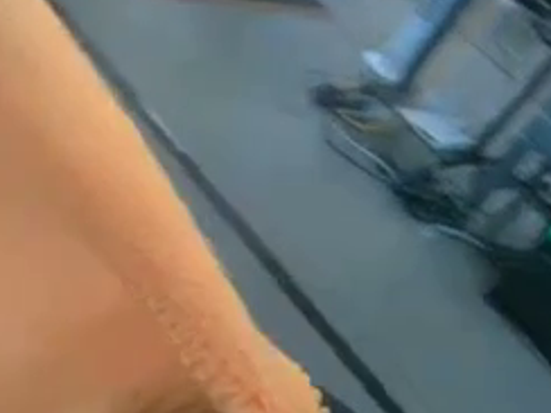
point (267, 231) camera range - 2.39 m.
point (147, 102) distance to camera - 2.63 m.
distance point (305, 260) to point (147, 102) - 0.81 m.
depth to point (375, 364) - 2.14 m.
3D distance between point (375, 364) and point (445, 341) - 0.38 m.
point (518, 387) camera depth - 2.43 m.
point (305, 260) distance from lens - 2.36 m.
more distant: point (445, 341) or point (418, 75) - Point (418, 75).
